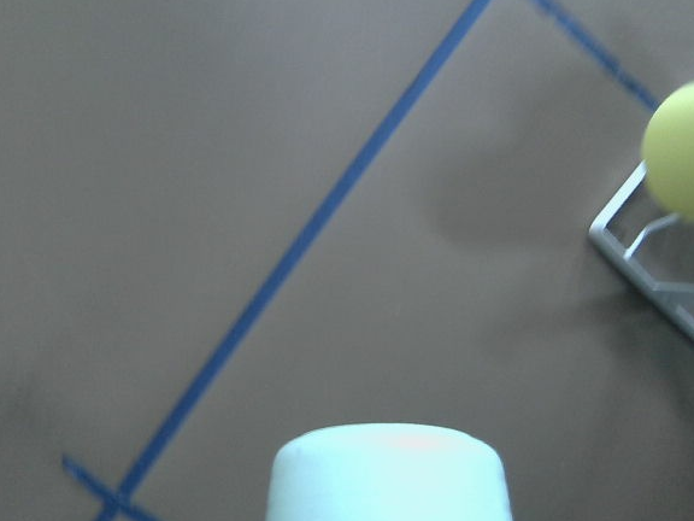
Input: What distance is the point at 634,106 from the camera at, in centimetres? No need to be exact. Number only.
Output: 38
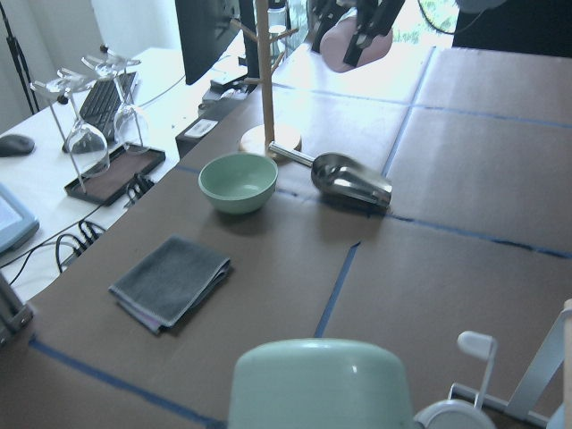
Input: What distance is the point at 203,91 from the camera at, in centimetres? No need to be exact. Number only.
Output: 133
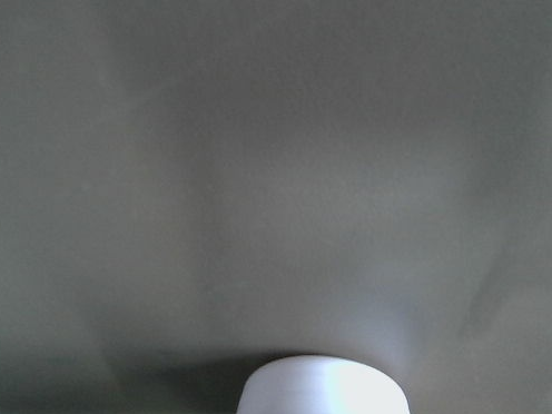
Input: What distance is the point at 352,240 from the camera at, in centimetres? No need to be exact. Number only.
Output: 13
